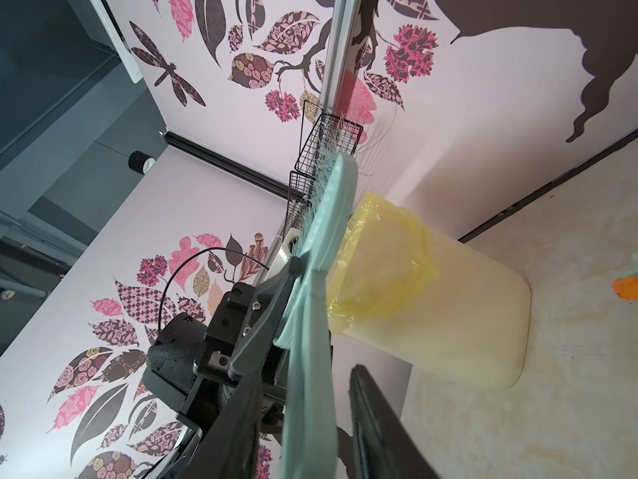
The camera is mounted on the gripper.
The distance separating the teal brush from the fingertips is 2.3 centimeters.
